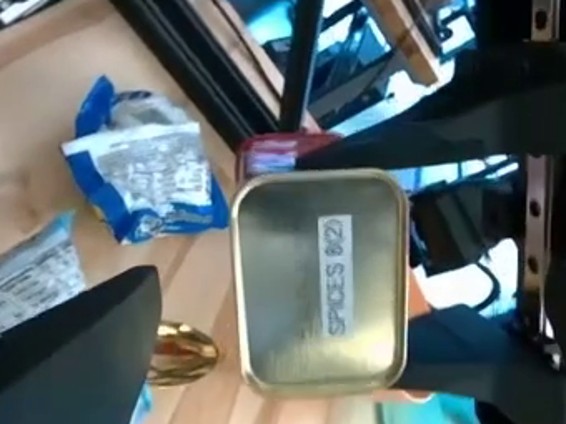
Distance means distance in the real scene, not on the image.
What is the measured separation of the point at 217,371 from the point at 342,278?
25.3 centimetres

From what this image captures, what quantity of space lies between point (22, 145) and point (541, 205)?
0.927 feet

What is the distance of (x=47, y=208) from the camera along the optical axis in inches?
12.56

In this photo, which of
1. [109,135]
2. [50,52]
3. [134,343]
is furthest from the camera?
[50,52]

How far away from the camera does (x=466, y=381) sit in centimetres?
16.9

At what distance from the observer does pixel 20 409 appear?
0.066m

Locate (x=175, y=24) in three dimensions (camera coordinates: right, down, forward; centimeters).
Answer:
(-9.6, -17.0, 49.1)

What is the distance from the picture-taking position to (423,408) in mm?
592

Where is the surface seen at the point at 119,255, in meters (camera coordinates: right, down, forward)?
(-0.102, 0.027, 0.348)

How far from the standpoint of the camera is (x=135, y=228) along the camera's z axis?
32.0 cm

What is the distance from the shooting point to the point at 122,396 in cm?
9.2

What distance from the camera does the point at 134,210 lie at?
12.48 inches

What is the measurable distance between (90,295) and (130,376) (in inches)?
0.62

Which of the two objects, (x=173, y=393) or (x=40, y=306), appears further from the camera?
(x=173, y=393)

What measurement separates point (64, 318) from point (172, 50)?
40.6 centimetres

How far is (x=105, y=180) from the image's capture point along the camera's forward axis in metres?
0.309

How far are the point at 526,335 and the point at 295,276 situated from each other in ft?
0.311

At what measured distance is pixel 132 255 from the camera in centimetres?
35.6

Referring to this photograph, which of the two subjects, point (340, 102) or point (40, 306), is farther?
point (340, 102)

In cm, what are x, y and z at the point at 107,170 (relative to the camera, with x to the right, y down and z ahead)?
(-9.8, -2.4, 30.9)

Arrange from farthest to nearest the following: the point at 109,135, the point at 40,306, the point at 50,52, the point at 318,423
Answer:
the point at 318,423 > the point at 50,52 > the point at 109,135 > the point at 40,306

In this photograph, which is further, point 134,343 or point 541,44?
point 541,44
